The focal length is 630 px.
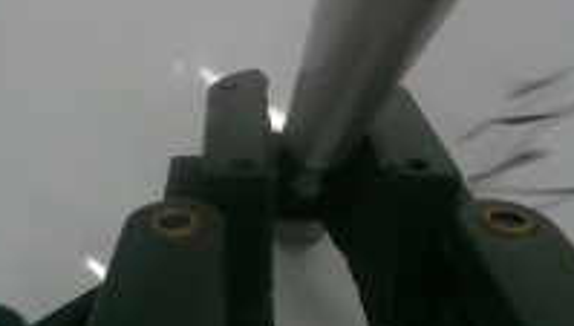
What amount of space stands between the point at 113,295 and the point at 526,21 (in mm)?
102

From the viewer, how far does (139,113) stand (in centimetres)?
14.2

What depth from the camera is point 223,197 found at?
0.258 ft

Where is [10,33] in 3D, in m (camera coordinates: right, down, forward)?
(-0.074, -0.035, 0.161)

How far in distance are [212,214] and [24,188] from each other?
0.090m

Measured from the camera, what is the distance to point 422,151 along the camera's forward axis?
0.082 m

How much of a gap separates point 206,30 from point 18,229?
2.49 inches

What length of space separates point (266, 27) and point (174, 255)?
0.078m

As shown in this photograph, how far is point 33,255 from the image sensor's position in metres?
0.141

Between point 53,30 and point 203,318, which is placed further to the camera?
point 53,30

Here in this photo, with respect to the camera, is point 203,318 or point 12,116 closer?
point 203,318

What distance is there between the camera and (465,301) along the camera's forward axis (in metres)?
0.070

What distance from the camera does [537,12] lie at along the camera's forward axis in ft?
0.418

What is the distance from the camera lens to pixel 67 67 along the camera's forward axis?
152 millimetres

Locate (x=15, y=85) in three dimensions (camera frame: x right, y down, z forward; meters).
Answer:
(-0.069, -0.020, 0.155)

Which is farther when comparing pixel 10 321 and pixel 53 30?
pixel 53 30

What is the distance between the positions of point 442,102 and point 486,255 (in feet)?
0.211

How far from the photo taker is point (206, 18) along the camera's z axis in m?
0.144

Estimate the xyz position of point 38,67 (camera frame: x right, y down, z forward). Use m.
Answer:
(-0.063, -0.024, 0.154)

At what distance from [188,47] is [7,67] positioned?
0.170 ft

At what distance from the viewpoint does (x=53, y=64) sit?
0.503ft
